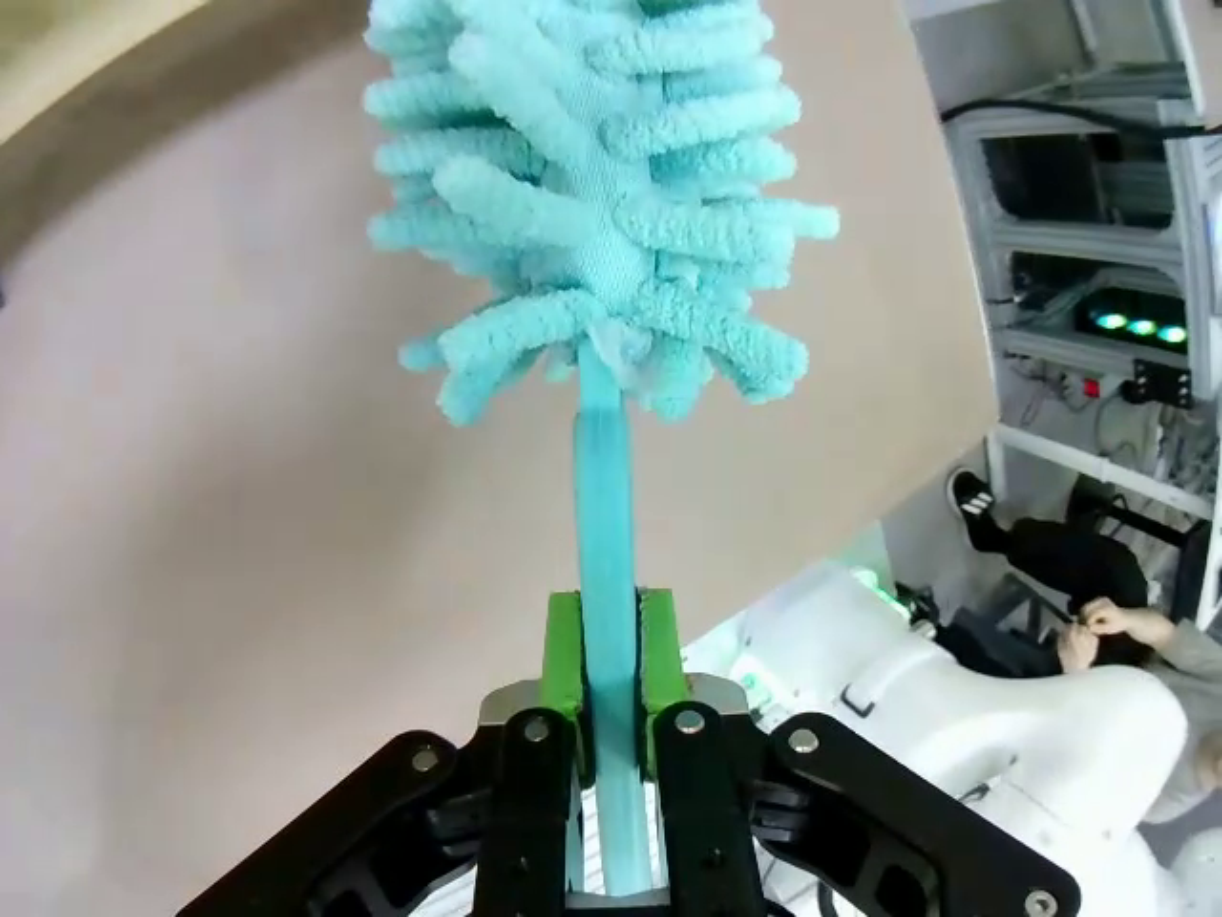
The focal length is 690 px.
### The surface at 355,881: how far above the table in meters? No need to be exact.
0.28

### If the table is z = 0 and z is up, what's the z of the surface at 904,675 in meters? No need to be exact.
0.04

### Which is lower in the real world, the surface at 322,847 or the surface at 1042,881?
surface at 322,847

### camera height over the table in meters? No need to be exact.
0.35

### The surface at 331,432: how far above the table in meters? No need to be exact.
0.00

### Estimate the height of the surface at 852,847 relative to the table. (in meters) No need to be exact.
0.30

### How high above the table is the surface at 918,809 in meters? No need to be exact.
0.31

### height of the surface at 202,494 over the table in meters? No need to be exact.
0.00

